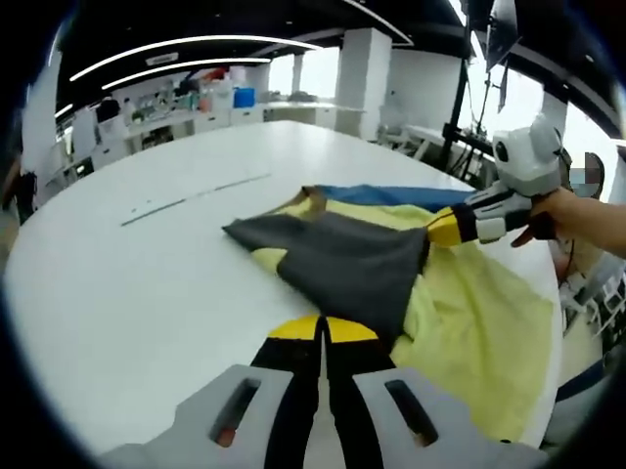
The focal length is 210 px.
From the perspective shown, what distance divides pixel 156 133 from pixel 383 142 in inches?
175.71

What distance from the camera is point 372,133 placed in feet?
12.691

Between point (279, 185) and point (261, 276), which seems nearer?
point (261, 276)

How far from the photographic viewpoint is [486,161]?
137.4cm

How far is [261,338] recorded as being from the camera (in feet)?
0.441

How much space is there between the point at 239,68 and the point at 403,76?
4626 mm

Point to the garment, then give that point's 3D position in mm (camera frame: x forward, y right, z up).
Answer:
(391, 283), at (153, 55, -42)

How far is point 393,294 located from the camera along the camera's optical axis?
14.9 centimetres

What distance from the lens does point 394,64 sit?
3.492 m

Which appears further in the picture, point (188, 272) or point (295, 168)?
point (295, 168)

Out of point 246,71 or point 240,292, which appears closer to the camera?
point 240,292

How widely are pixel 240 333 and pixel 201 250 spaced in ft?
0.358

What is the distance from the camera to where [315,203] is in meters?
0.283

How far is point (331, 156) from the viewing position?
0.491 meters

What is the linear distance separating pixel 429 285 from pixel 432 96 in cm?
484.3

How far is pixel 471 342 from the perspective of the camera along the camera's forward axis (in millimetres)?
131

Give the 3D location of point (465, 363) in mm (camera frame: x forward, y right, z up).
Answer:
(115, 120, -112)

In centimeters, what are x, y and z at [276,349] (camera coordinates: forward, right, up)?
(7.7, -1.9, -5.1)
